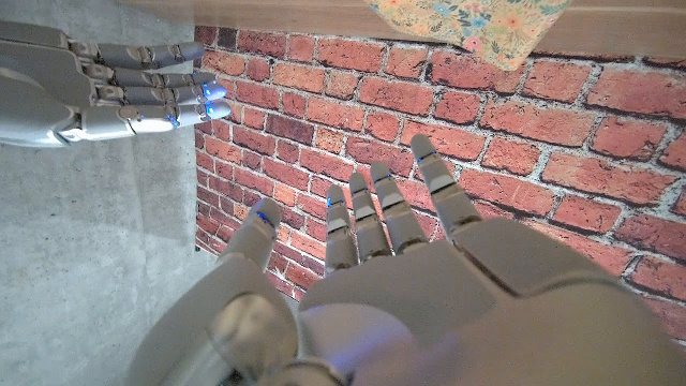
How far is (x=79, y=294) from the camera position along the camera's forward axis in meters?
0.824

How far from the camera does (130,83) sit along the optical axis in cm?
23.9

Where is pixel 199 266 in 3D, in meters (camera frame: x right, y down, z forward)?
(-0.714, 0.321, 1.240)

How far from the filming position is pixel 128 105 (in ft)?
0.732

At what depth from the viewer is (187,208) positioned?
1080 millimetres

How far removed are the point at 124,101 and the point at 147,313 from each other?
1.187 metres

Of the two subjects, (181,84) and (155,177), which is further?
(155,177)

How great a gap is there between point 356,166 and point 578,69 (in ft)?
1.514

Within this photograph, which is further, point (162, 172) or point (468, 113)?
point (162, 172)

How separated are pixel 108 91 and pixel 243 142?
2.087 feet

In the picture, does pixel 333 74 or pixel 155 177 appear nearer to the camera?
pixel 333 74

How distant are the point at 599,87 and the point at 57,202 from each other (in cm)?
133.5

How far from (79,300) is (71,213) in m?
0.301

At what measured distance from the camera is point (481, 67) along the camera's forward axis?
48.5 centimetres

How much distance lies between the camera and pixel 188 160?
3.341ft

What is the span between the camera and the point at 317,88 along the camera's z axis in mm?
660

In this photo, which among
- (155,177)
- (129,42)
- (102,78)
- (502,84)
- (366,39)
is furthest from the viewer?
(155,177)

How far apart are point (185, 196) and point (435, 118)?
1045 mm

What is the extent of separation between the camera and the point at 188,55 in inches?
10.40

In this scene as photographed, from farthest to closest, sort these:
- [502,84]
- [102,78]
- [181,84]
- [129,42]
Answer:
[129,42]
[502,84]
[181,84]
[102,78]

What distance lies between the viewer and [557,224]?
0.489m

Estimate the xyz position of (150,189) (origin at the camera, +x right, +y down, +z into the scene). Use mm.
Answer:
(-725, -35, 926)

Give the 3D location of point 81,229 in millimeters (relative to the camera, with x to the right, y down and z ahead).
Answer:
(-831, 92, 777)
